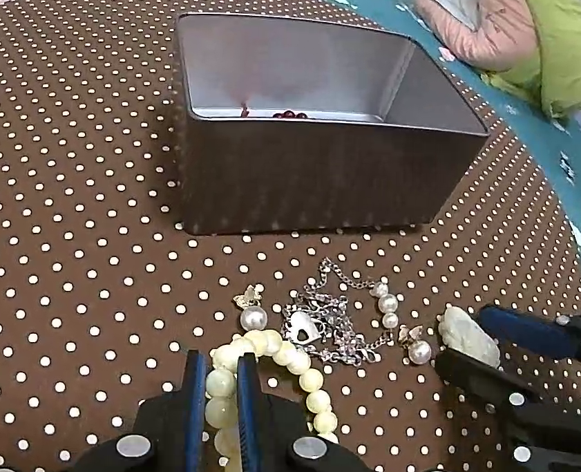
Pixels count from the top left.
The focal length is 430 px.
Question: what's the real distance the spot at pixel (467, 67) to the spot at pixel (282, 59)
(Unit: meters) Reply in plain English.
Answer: Taking depth into account, the spot at pixel (467, 67) and the spot at pixel (282, 59) are 1.272 meters apart.

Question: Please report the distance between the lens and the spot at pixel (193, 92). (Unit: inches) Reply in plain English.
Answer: The spot at pixel (193, 92) appears at a camera distance of 9.3 inches.

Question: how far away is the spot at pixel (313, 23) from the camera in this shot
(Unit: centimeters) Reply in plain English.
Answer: The distance between the lens and the spot at pixel (313, 23) is 21.6 centimeters.

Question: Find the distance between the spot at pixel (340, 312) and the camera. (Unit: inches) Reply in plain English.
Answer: Relative to the camera, the spot at pixel (340, 312) sits at a depth of 7.5 inches.

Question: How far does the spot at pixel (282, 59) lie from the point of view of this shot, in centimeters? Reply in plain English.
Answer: The spot at pixel (282, 59) has a depth from the camera of 23.2 centimeters.

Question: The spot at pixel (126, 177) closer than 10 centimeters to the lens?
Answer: no

